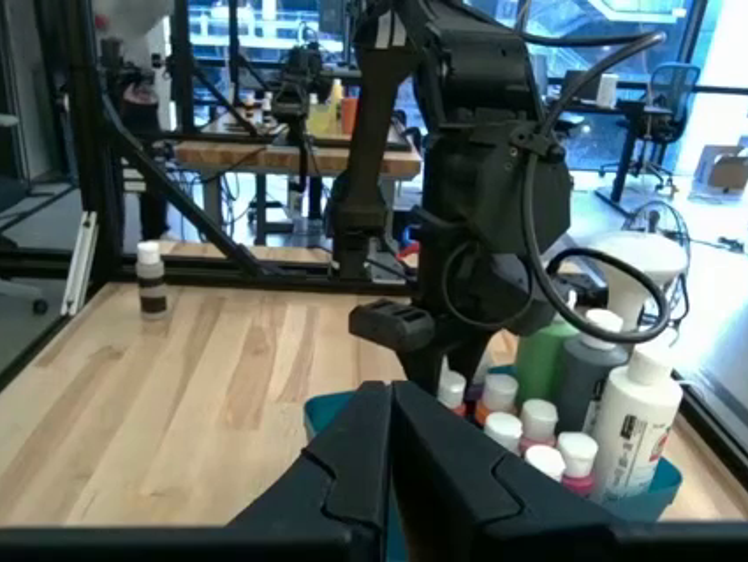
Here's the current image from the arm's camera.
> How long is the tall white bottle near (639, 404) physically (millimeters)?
118
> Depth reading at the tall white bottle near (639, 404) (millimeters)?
393
